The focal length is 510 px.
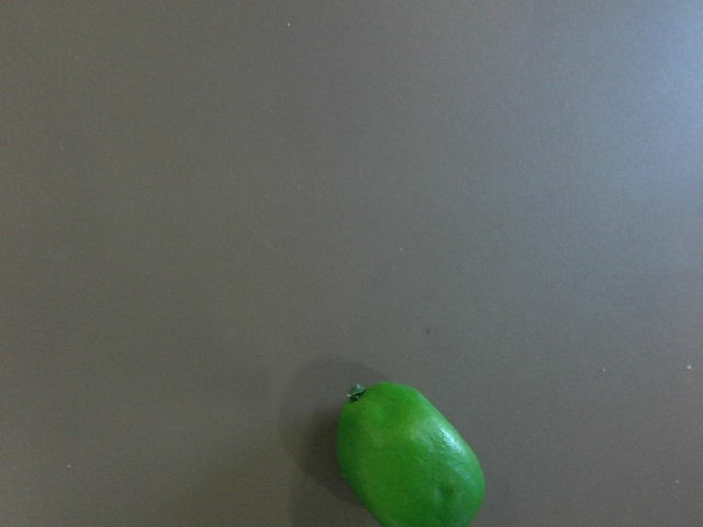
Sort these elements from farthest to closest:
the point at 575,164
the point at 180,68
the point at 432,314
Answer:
the point at 575,164 → the point at 432,314 → the point at 180,68

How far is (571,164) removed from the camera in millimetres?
298

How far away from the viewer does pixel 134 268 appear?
23.2cm

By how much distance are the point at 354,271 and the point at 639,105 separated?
210mm

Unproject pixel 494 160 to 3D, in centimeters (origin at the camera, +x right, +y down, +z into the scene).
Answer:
(7.9, -5.9, 28.4)

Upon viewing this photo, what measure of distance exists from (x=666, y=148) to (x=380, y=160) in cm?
18.9

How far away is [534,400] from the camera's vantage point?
283 millimetres

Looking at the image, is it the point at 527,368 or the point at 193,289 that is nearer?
the point at 193,289

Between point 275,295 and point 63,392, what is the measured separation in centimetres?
10.1

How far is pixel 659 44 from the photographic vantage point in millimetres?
321

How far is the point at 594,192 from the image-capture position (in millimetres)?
301

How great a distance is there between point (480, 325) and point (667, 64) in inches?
8.32

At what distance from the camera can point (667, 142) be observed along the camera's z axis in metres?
0.318

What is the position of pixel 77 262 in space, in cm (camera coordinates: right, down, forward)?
(-12.1, -0.2, 22.6)

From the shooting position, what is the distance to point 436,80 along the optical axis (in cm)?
27.8

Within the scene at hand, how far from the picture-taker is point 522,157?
0.289 meters

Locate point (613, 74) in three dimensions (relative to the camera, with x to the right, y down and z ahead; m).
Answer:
(0.159, -0.117, 0.309)

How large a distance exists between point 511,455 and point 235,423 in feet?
0.487

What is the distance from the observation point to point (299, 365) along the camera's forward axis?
249 millimetres

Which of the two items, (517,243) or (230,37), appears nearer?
(230,37)

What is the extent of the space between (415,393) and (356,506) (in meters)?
0.070

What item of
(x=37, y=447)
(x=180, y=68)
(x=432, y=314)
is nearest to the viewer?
(x=37, y=447)

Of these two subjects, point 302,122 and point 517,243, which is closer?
point 302,122
